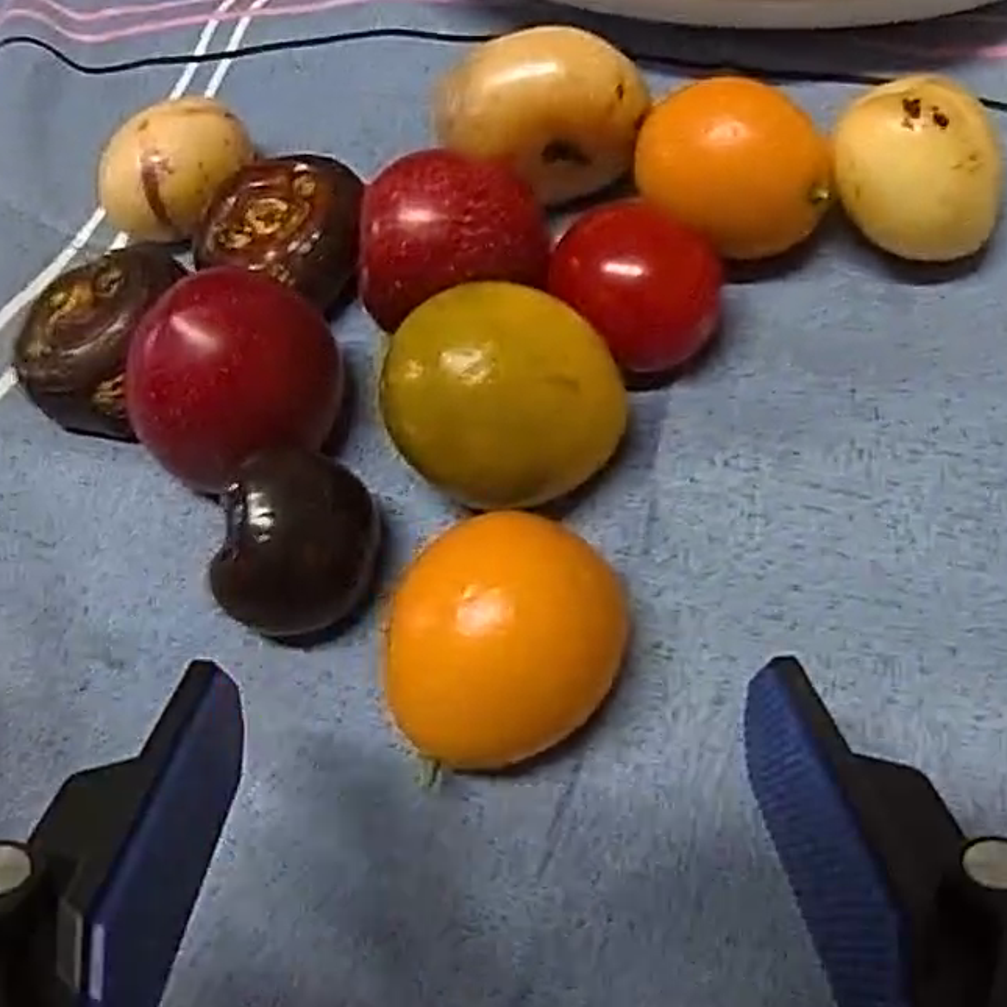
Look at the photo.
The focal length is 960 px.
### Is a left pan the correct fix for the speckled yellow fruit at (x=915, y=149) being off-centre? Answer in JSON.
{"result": "no"}

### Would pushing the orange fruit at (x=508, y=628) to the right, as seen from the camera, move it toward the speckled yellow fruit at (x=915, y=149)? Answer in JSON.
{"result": "yes"}

